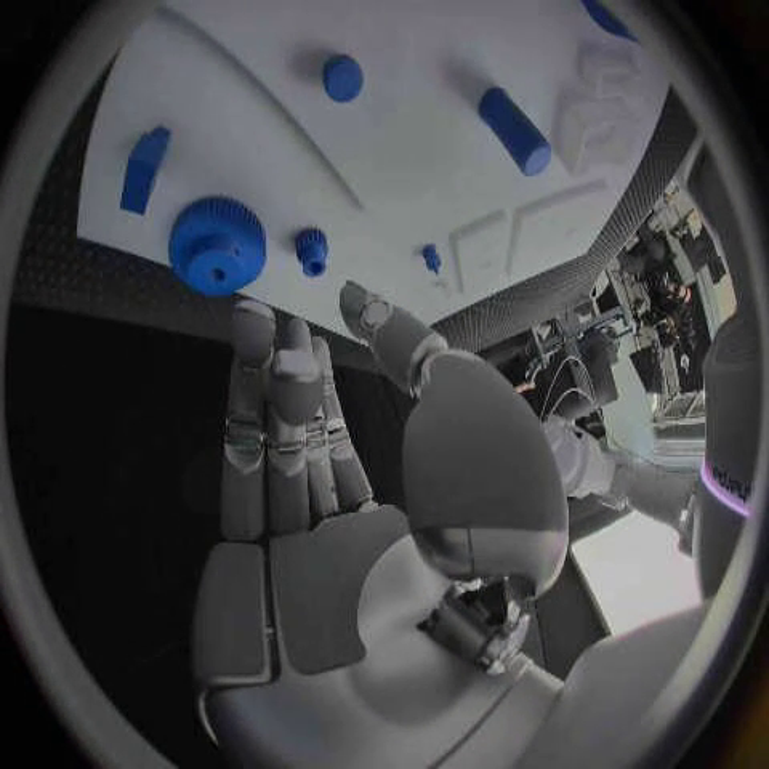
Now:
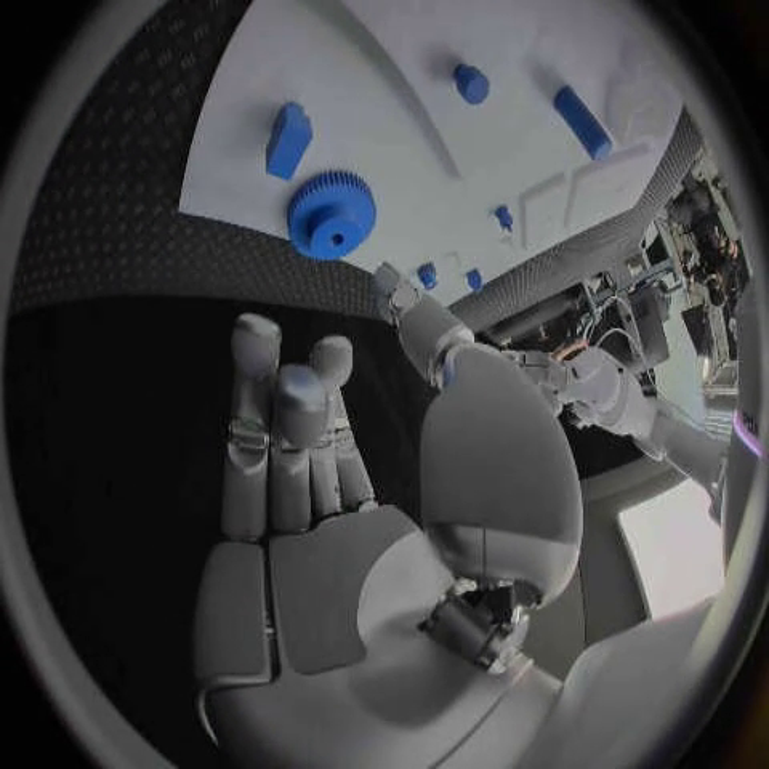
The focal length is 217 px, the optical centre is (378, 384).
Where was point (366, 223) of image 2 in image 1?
[254, 257]
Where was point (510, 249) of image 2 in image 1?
[444, 294]
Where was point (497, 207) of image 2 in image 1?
[423, 246]
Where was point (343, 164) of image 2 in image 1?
[225, 190]
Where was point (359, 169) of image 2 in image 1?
[243, 195]
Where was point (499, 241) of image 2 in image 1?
[431, 284]
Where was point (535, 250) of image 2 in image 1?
[476, 296]
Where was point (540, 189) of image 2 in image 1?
[475, 227]
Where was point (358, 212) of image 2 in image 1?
[243, 244]
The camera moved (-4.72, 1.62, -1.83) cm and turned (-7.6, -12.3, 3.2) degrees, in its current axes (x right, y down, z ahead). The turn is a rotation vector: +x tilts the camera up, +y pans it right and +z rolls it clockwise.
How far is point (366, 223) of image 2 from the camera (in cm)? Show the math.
In image 1: (254, 257)
Lens distortion: too large to triangulate
Depth ≈ 13.0 cm
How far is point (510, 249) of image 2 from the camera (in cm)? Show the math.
In image 1: (444, 294)
Lens distortion: too large to triangulate
Depth ≈ 24.0 cm
